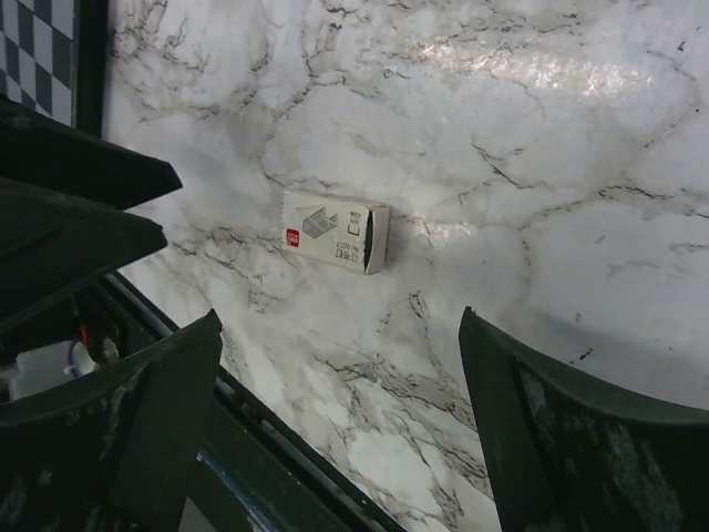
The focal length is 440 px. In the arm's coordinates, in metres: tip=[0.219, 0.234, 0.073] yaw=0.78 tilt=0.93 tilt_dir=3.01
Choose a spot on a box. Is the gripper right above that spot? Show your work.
Box: at (340, 232)
Where the gripper would land: (428, 292)
Gap right in the picture ≈ -0.035 m
Gap up in the picture ≈ 0.027 m
Picture right, in the arm's axes = (cos(yaw), sin(yaw)) = (cos(0.78), sin(0.78)) = (0.711, 0.703)
Picture up, in the arm's axes = (-sin(yaw), cos(yaw)) = (-0.703, 0.711)
Move = gap right × picture right + gap up × picture up = -0.035 × (0.711, 0.703) + 0.027 × (-0.703, 0.711) = (-0.044, -0.005) m
Goal = tip + move = (0.219, 0.234) + (-0.044, -0.005) = (0.175, 0.229) m
Distance to move = √((-0.044)² + (-0.005)²) = 0.044 m
Lined up (within 0.02 m)? 0.044 ≥ 0.02, so no
